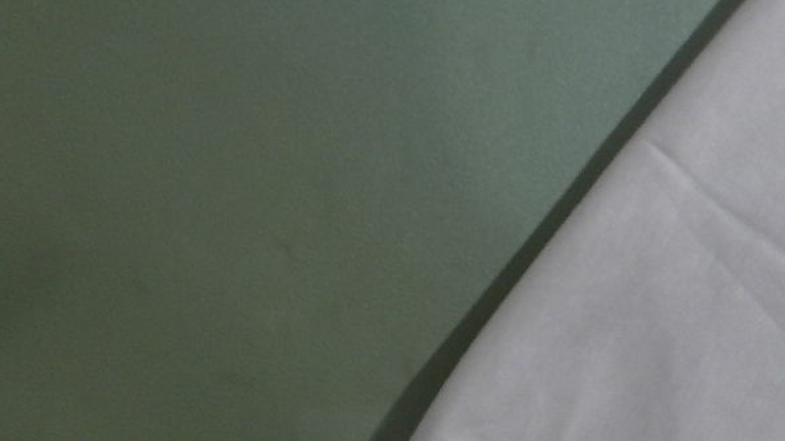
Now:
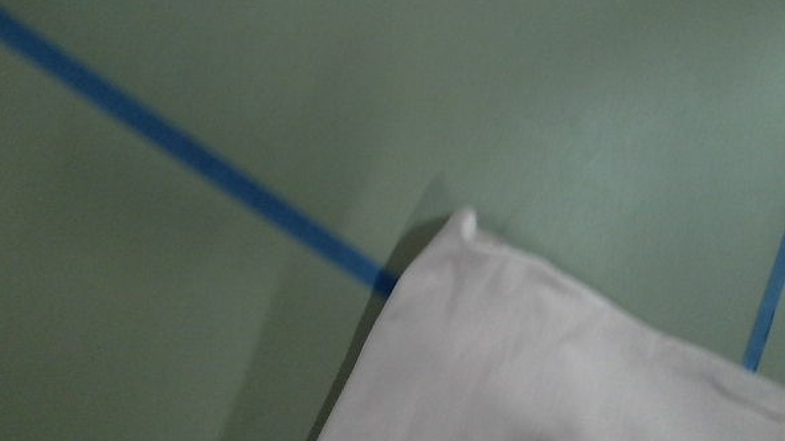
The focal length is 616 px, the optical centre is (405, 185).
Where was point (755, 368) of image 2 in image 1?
out of view
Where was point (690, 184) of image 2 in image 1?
out of view
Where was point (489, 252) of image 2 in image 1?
out of view
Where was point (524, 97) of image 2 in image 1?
out of view
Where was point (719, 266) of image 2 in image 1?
out of view
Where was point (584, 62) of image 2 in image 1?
out of view
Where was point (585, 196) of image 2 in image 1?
out of view
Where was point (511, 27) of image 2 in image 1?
out of view
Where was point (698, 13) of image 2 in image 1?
out of view
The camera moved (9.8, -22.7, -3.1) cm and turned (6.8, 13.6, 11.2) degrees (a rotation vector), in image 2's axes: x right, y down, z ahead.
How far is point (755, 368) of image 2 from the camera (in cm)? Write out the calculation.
Same point in image 1: out of view, so can't triangulate
Depth by eye ≈ 29.7 cm
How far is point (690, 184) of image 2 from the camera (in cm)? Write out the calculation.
Same point in image 1: out of view, so can't triangulate
Depth by eye ≈ 30.3 cm
